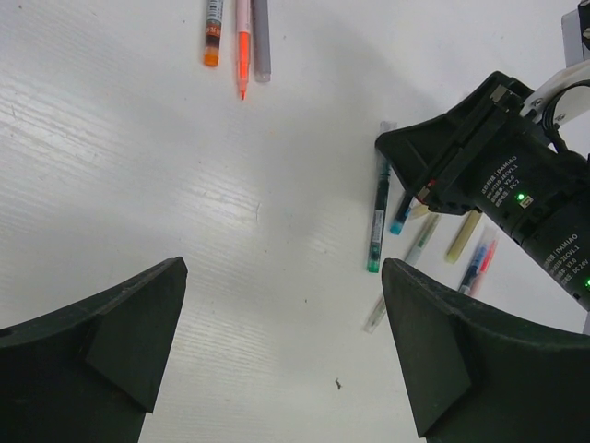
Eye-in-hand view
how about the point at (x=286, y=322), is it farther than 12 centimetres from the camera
yep
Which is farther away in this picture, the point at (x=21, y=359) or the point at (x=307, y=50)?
The point at (x=307, y=50) is farther.
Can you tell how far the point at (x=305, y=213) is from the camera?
Around 29.7 centimetres.
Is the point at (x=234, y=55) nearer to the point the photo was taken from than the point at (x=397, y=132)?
yep
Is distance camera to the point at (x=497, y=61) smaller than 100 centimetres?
yep
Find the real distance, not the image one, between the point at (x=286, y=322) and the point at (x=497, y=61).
~39.2 centimetres
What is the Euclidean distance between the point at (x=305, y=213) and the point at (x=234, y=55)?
The distance is about 12.9 centimetres.
